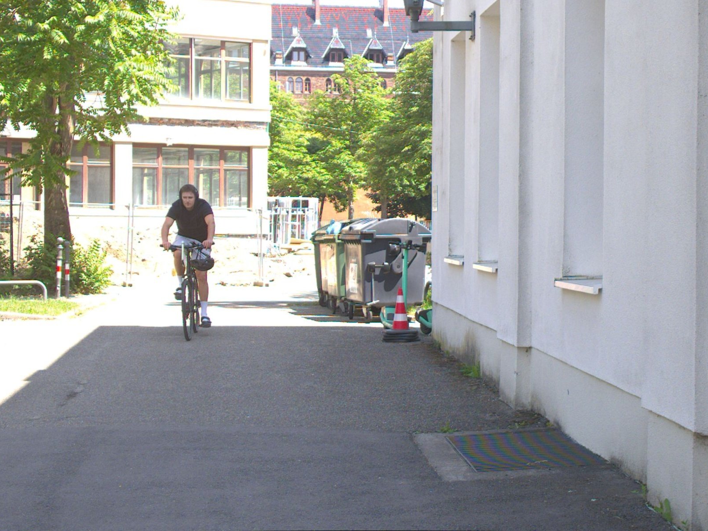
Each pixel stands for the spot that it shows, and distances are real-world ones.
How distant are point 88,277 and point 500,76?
1641 centimetres

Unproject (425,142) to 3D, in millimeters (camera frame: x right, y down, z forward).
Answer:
(3275, -5615, 69810)

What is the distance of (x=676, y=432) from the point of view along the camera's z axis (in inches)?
283

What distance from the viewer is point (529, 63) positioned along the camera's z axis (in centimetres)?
1110

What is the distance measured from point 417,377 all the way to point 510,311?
2.28 metres

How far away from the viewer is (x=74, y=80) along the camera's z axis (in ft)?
87.0

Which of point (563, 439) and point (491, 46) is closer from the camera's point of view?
point (563, 439)

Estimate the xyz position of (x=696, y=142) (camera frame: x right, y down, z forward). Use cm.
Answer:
(153, -54, 675)

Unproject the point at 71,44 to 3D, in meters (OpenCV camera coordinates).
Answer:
(-5.85, -4.56, 31.42)

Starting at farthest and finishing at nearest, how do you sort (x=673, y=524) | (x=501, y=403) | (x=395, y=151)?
(x=395, y=151) → (x=501, y=403) → (x=673, y=524)

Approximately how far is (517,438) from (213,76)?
186 ft

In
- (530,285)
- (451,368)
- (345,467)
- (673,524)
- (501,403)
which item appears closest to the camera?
(673,524)

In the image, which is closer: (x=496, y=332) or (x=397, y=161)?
(x=496, y=332)

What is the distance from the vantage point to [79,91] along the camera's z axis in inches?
1152

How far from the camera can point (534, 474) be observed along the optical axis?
28.8 feet

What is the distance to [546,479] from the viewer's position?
856 cm

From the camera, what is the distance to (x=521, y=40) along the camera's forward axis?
11579 millimetres

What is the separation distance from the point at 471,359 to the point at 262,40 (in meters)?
46.5

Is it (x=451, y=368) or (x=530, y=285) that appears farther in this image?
(x=451, y=368)

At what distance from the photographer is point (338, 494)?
819 cm

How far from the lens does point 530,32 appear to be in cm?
1107

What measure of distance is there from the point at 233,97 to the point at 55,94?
1327 inches

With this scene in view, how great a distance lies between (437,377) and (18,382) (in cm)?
378
